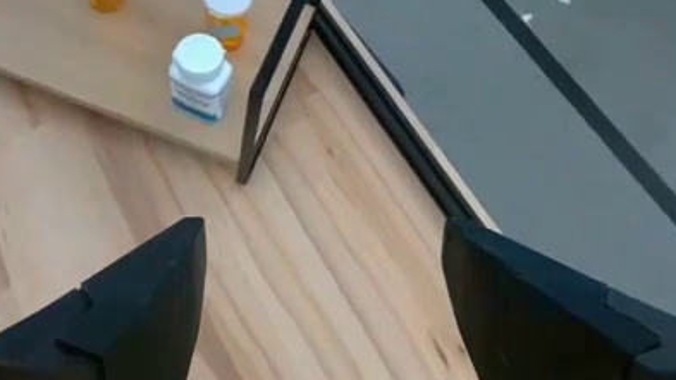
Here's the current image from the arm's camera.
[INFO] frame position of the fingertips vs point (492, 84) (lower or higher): lower
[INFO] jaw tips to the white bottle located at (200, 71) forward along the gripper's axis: 13.7 inches
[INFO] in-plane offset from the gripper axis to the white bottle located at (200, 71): 2.9 inches to the left, 2.0 inches down
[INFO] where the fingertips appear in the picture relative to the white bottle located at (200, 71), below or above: below
